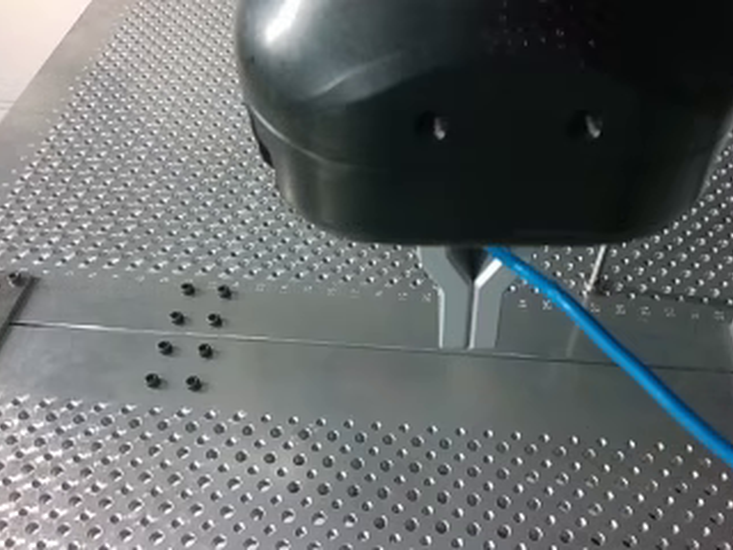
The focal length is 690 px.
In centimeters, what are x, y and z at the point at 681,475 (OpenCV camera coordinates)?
(21.5, 13.7, 46.0)

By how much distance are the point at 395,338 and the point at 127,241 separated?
258mm

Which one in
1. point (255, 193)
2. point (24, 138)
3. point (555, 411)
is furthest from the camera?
point (24, 138)

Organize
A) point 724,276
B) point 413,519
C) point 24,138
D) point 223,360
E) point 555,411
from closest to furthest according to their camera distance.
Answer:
1. point 413,519
2. point 555,411
3. point 223,360
4. point 724,276
5. point 24,138

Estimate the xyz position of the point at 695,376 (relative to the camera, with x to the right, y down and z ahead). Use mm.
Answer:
(250, 77, 513)

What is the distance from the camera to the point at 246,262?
0.609m

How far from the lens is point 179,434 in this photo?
0.499 m

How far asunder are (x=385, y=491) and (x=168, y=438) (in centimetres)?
15.7

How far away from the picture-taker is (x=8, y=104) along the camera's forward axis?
0.788m

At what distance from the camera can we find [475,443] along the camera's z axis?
48.5 cm

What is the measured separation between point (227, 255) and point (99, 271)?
105 mm

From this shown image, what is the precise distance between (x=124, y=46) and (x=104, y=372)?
0.467 meters

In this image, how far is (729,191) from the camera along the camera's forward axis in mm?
650

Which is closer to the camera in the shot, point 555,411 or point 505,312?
point 555,411

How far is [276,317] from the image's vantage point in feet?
1.859

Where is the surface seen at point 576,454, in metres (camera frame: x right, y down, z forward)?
(0.146, 0.126, 0.474)

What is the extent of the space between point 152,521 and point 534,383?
28.1cm

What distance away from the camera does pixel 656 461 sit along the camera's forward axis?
0.467 m

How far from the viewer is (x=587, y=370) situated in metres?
0.521

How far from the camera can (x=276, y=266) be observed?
0.603 meters

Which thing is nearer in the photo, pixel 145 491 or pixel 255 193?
pixel 145 491

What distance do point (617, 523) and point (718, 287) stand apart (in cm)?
24.1

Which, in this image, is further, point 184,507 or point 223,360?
point 223,360
